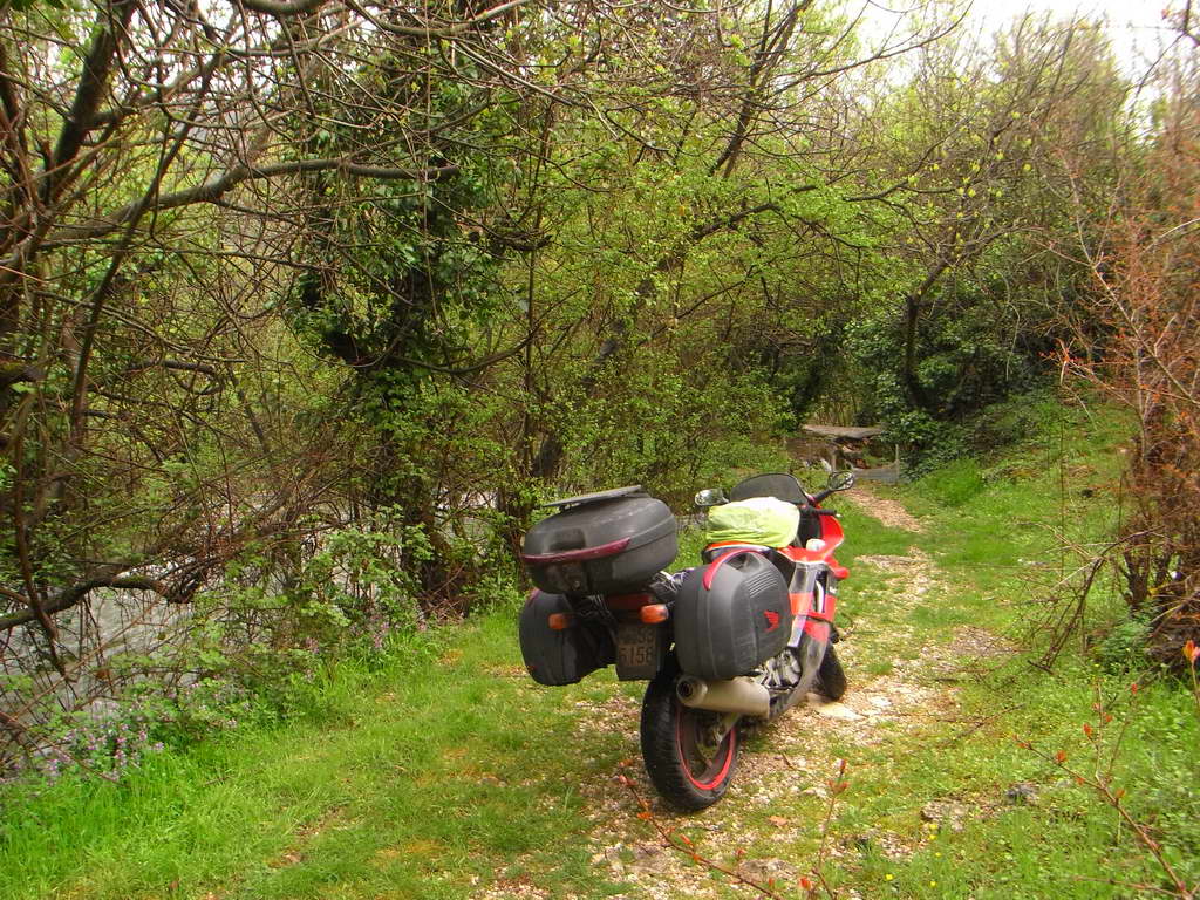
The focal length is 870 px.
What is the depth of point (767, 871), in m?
3.453
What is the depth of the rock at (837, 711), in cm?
511.3
